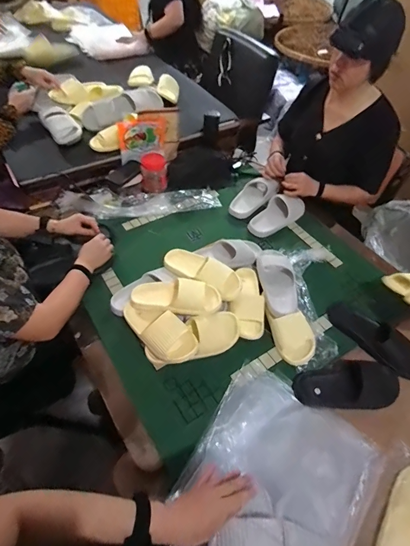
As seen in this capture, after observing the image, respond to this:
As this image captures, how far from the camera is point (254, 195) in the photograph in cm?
120.0

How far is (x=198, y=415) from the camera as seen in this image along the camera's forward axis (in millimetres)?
750

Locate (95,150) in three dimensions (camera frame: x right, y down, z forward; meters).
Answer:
(-0.394, -0.443, 1.196)

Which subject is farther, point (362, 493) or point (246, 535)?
point (362, 493)

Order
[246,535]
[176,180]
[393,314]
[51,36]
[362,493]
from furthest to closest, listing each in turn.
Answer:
[51,36] → [176,180] → [393,314] → [362,493] → [246,535]

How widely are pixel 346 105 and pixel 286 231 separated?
17.81 inches

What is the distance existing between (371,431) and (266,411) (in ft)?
0.795

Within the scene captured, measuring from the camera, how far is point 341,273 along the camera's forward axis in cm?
104.7

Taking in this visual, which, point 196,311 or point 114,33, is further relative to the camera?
point 114,33

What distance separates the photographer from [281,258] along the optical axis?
1003 millimetres

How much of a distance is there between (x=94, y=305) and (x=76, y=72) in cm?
136.1

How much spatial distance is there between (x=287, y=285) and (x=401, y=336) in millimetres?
303

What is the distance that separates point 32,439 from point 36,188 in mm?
835

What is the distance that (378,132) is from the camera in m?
1.057

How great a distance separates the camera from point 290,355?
0.831 m

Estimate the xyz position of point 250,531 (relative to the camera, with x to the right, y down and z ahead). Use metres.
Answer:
(0.067, 0.377, 0.483)

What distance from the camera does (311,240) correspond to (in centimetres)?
110.6

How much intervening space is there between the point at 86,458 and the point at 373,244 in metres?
1.196

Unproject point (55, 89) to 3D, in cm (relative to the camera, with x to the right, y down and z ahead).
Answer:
(-61.7, -75.8, 136.8)

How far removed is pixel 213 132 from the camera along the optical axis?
4.317 ft

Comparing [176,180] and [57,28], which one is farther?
[57,28]

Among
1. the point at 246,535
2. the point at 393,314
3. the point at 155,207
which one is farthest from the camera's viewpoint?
the point at 155,207

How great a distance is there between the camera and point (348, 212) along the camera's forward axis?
1.338 metres
